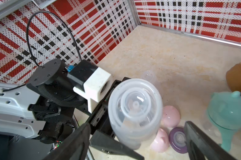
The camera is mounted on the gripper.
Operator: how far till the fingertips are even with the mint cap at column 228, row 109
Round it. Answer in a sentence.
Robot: Along where the gripper points, the separation between its tips and the mint cap at column 228, row 109 is 9 cm.
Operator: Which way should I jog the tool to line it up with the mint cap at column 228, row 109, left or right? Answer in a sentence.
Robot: Relative to the gripper, the mint cap at column 228, row 109 is on the right.
